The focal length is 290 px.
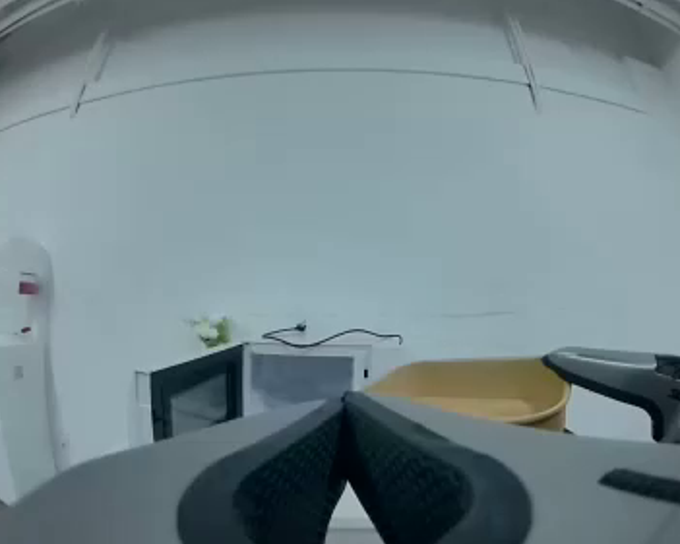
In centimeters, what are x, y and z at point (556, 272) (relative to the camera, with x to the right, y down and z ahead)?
(96.7, 1.8, 112.6)

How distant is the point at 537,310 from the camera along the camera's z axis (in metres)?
1.107

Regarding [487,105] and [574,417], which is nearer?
[574,417]

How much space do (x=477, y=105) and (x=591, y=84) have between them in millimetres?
965

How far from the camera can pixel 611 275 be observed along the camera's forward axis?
43.87 inches

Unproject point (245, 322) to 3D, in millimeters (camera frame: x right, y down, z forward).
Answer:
(-379, 205, 1146)

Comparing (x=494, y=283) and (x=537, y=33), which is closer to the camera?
(x=494, y=283)

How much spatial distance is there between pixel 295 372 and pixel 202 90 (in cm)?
147.4

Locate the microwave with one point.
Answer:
(250, 386)

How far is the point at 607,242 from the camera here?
1.137 meters

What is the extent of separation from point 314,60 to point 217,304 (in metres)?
1.307

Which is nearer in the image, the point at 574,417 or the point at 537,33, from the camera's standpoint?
the point at 574,417

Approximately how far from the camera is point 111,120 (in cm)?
132.2

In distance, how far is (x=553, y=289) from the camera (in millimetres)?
1116

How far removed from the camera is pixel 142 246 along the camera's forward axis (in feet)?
3.977

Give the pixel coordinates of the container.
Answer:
[475, 393]

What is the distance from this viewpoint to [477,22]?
1.335m

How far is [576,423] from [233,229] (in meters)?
1.706

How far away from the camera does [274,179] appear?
4.009ft
